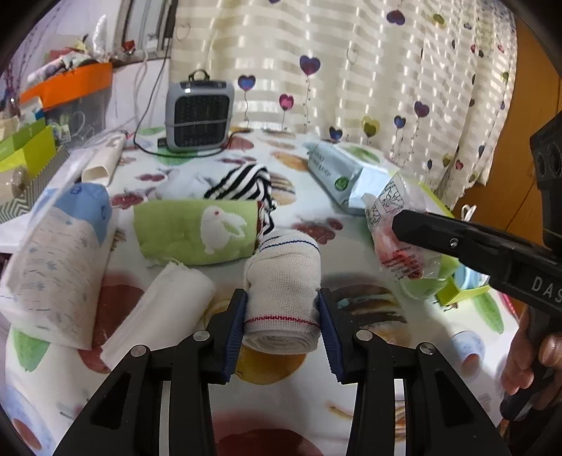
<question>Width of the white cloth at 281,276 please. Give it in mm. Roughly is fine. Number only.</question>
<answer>37</answer>
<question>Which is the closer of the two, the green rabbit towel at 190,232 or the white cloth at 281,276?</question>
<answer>white cloth</answer>
